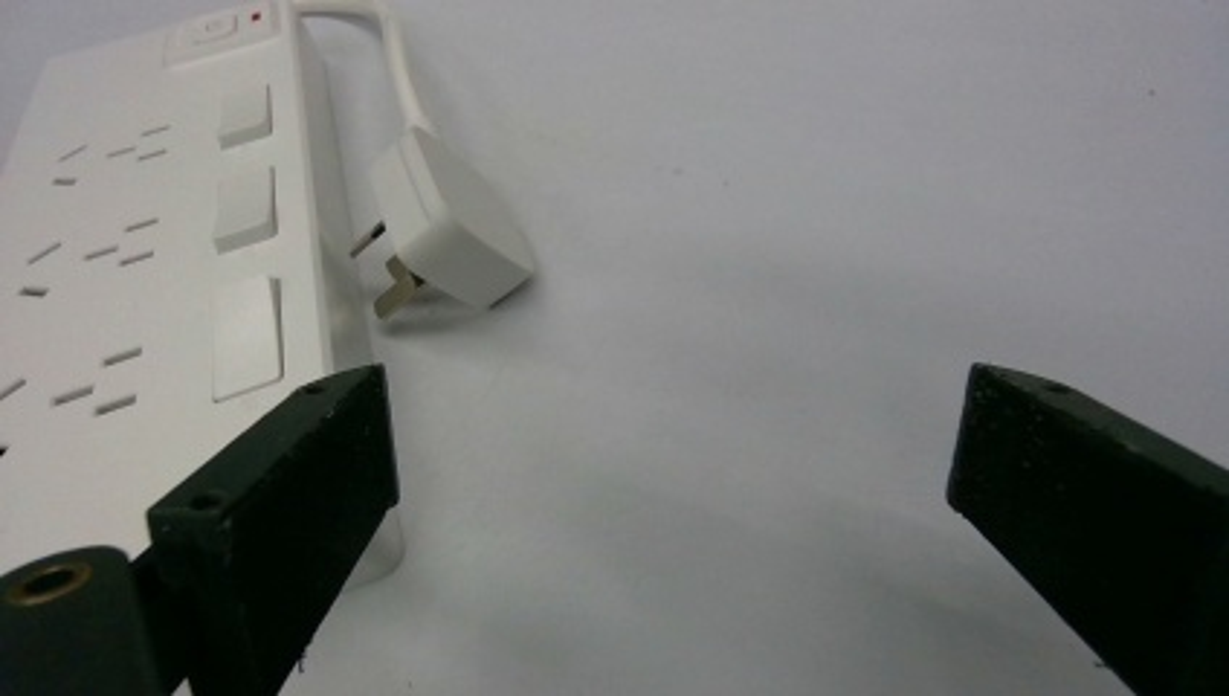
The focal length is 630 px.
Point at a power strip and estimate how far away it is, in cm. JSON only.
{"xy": [181, 308], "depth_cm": 13.7}
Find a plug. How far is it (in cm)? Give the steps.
Pixel: (462, 253)
Opposite edges: (383, 153), (466, 303)
Apparent size = sqrt((466 - 383)**2 + (303 - 153)**2) = 171 px
Physical size ~ 3.9 cm
Depth = focal length * physical size / apparent size = 630 * 3.9 / 171 = 14.4 cm
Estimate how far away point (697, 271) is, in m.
0.159
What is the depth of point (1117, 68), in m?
0.189
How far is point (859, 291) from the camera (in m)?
0.150
